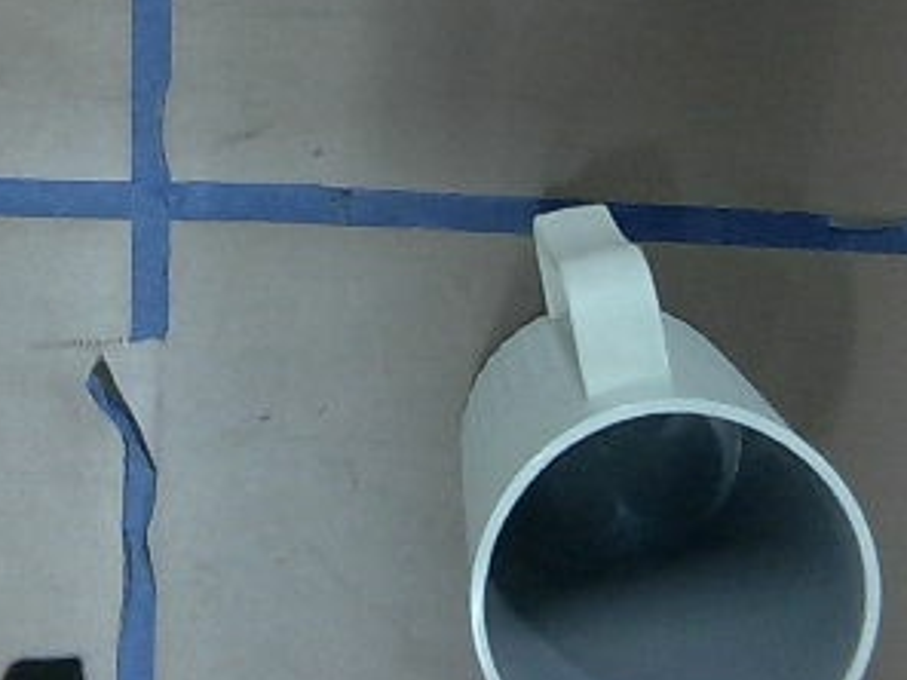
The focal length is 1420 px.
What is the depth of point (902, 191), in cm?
37.1
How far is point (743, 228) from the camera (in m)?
0.37
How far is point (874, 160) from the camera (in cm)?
36.9
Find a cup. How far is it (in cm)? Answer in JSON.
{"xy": [675, 577], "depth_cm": 36.6}
